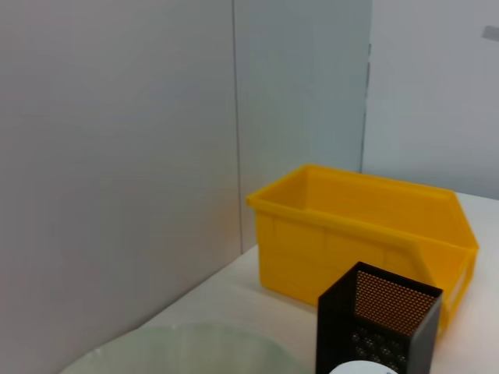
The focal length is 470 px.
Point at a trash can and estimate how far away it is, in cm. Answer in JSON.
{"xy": [366, 234], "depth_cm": 45.1}
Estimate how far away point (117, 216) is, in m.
0.454
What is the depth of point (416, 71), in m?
0.858
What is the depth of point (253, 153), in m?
0.621
